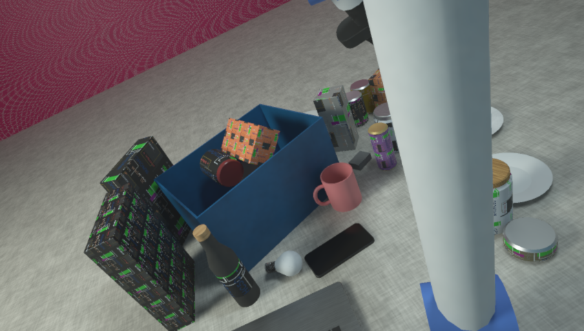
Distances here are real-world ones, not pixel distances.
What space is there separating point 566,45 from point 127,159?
141.3cm

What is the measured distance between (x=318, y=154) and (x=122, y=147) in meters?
1.454

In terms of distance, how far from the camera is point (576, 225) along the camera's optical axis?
0.658 m

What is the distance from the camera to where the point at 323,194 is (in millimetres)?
968

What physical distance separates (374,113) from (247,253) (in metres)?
0.519

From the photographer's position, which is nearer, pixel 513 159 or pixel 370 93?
pixel 513 159

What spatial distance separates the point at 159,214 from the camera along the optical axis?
0.985m

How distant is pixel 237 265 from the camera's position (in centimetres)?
73.7

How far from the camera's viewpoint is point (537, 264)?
62.9cm

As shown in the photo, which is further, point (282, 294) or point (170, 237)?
point (170, 237)

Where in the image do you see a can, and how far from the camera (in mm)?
(530, 239), 633 mm

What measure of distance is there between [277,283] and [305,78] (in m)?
1.182

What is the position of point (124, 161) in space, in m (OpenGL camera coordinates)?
(-0.453, 0.012, -0.940)

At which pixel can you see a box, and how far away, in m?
[144, 258], 0.721 m

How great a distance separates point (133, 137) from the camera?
6.596ft

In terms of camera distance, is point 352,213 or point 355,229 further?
point 352,213

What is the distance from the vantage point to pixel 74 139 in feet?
8.051

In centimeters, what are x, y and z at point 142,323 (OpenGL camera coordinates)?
(-37.5, -39.4, -86.7)

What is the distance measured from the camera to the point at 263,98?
1.751 m

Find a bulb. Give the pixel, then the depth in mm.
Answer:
(286, 264), 779 mm
